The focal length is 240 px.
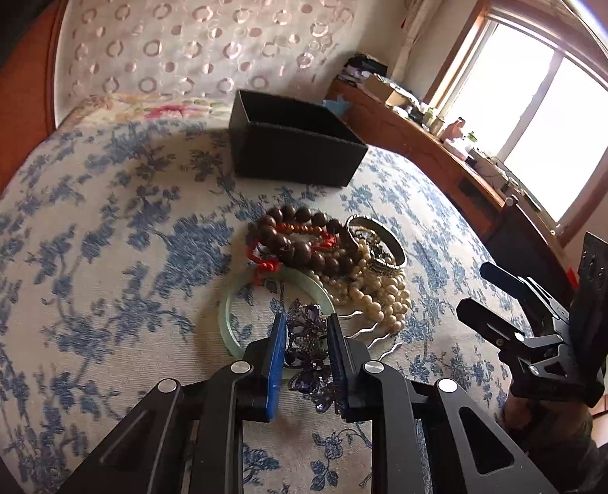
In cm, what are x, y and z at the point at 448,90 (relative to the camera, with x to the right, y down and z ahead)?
(118.2, -132.4, 144.3)

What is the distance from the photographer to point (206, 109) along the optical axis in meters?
0.98

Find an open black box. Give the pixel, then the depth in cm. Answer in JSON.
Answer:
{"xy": [291, 150], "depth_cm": 21.0}

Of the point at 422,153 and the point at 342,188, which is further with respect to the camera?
the point at 422,153

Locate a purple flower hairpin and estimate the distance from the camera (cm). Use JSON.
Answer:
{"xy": [307, 347], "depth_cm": 11.8}

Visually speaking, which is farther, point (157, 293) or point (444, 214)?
point (444, 214)

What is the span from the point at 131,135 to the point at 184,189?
13.8 centimetres

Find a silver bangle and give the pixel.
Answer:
(376, 245)

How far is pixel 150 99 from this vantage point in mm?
903

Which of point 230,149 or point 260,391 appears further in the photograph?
point 230,149

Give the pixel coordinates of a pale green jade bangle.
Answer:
(236,308)

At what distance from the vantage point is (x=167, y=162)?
0.659 ft

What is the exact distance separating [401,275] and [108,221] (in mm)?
228

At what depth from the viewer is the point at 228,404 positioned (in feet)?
0.19

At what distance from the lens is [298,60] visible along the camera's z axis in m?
1.61

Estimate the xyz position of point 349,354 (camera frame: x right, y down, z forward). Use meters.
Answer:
(0.017, 0.040, 0.084)

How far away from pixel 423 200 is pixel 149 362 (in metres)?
0.39

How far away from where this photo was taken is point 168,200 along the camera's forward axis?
0.17 m

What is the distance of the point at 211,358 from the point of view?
11.0 centimetres

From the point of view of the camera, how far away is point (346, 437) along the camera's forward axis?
3.99 inches

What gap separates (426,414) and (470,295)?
23.5cm
